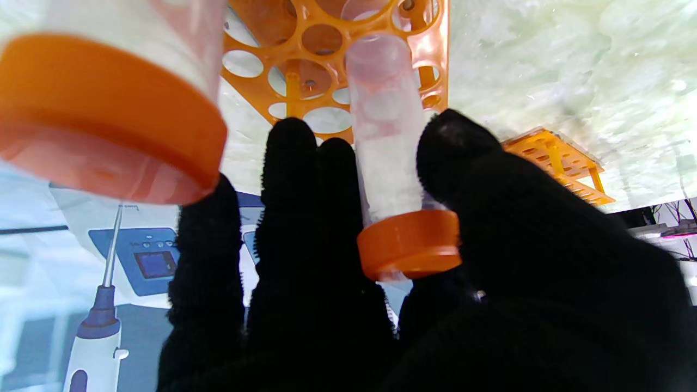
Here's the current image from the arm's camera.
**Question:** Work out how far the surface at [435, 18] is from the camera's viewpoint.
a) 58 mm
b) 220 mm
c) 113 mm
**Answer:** c) 113 mm

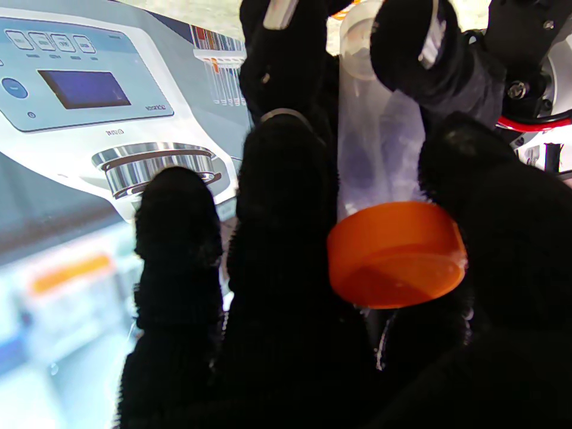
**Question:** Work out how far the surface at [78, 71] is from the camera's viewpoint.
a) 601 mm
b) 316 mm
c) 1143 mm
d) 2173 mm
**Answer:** a) 601 mm

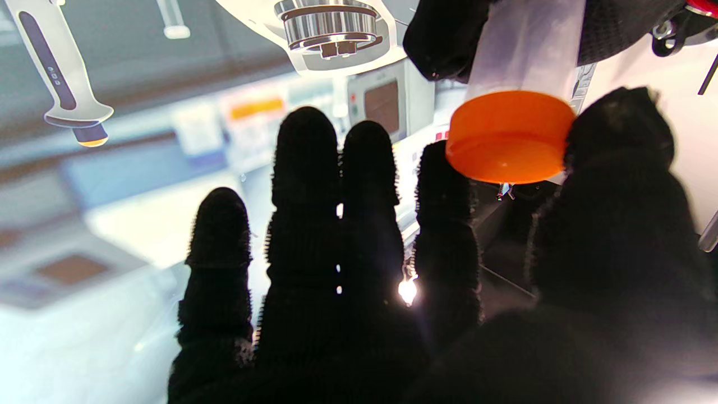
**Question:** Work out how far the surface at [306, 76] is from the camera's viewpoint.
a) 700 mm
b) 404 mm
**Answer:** a) 700 mm

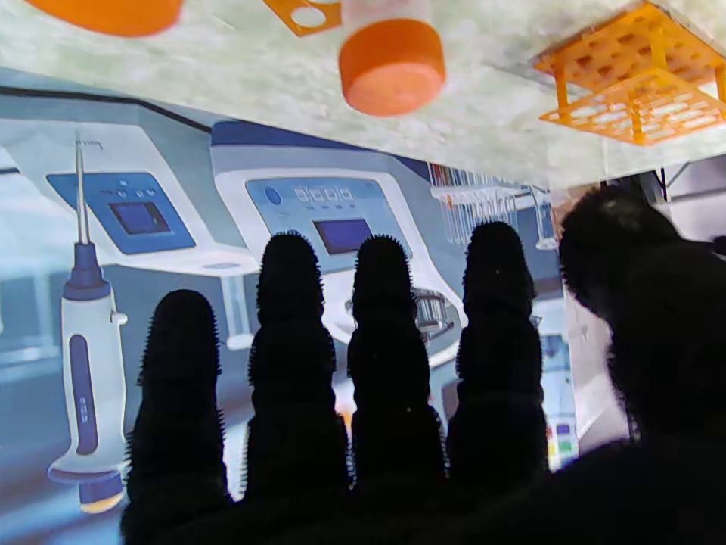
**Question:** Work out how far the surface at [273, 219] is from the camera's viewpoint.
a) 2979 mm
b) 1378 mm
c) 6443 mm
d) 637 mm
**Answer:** d) 637 mm

